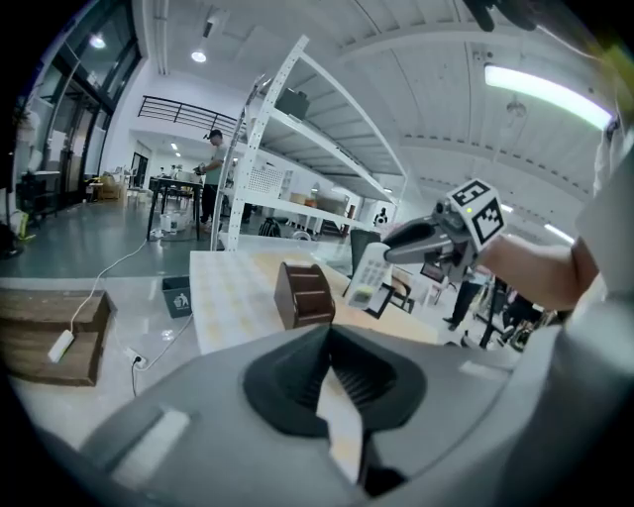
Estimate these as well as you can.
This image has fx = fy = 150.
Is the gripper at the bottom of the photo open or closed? The gripper's fingers appear to be closed, with their tips together.
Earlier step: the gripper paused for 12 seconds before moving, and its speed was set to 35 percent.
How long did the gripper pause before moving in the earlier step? The gripper paused for 12 seconds.
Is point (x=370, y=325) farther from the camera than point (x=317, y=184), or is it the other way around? Point (x=317, y=184).
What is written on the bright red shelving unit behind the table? The shelving unit behind the table is white, not bright red.
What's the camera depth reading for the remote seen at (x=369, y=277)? 0.25 meters.
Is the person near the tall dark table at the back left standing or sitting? The person near the tall dark table is standing.
